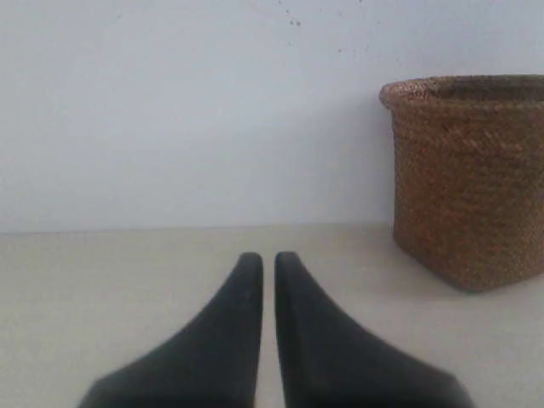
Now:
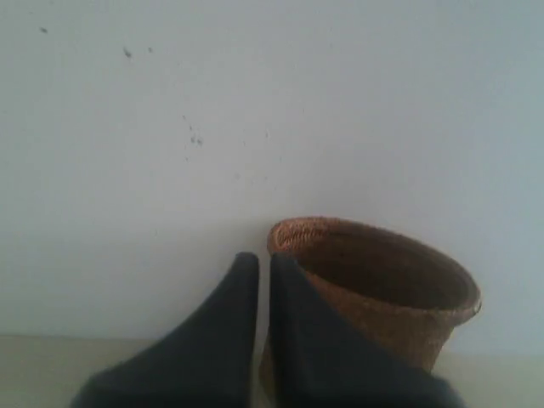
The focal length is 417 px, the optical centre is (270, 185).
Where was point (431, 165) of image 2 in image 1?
out of view
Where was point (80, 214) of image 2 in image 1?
[204, 106]
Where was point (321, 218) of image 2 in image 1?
[426, 73]
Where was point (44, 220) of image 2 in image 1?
[178, 116]
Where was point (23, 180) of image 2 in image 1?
[155, 83]
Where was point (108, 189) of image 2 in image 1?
[222, 79]
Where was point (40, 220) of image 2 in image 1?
[174, 116]
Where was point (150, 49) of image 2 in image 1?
out of view
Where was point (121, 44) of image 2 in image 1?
out of view
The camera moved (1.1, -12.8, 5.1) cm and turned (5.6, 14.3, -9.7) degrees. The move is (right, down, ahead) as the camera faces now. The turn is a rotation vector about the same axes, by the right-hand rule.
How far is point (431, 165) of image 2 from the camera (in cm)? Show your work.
In image 1: out of view, so can't triangulate
Depth: about 66.1 cm
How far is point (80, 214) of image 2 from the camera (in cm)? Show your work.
In image 1: (204, 106)
Lens distortion: small
With the camera's turn undone = (204, 106) rotated by (-5.6, -14.3, 9.7) degrees = (105, 124)
Parallax in y = 124 - 214 = -90 px
Pixels from centre = 124 - 185 = -61 px
Depth = (focal length * move down - pixels from centre * move ahead) / parallax = (417 * (-12.8) - (-61) * 5.1) / (-90) = (-5337.6 - (-311.1)) / (-90) = -5026.5 / (-90) = 55.9 cm
